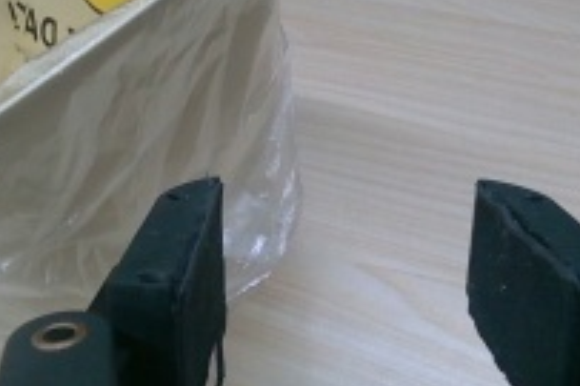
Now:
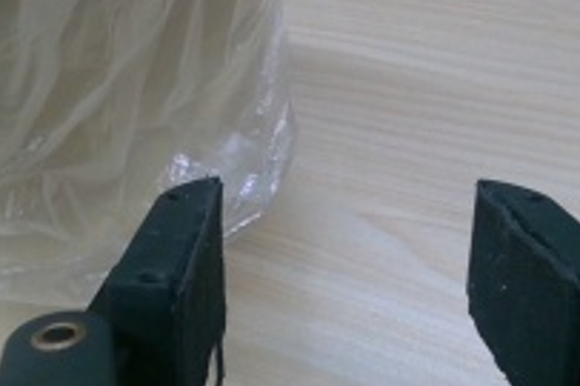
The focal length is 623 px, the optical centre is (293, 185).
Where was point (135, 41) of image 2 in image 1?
[161, 121]
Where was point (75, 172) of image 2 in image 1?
[105, 239]
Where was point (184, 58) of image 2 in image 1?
[202, 131]
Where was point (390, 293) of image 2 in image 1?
[385, 342]
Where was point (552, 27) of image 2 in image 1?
[542, 85]
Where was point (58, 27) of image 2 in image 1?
[98, 118]
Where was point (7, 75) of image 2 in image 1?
[54, 163]
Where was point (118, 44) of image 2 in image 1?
[147, 126]
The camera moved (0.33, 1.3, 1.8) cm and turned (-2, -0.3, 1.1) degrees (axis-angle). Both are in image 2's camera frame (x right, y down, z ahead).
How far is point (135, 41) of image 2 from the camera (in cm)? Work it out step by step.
In image 1: (161, 121)
Lens distortion: small
Without the rotation = (161, 121) rotated by (2, 0.3, -1.1) degrees = (162, 102)
Disparity in y = 102 − 41 = 61 px
Pixels from centre = 102 − 185 = -83 px
Depth = (focal length × move down − pixels from centre × move ahead) ÷ disparity = (623 × 1.3 − (-83) × 1.8) ÷ 61 = (809.9 − (-149.4)) ÷ 61 = 959.3 ÷ 61 = 15.7 cm
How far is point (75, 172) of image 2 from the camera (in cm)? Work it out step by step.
In image 1: (105, 239)
Lens distortion: small
Without the rotation = (105, 239) rotated by (2, 0.3, -1.1) degrees = (110, 221)
Disparity in y = 221 − 172 = 49 px
Pixels from centre = 221 − 185 = 36 px
Depth = (focal length × move down − pixels from centre × move ahead) ÷ disparity = (623 × 1.3 − 36 × 1.8) ÷ 49 = (809.9 − 64.8) ÷ 49 = 745.1 ÷ 49 = 15.2 cm
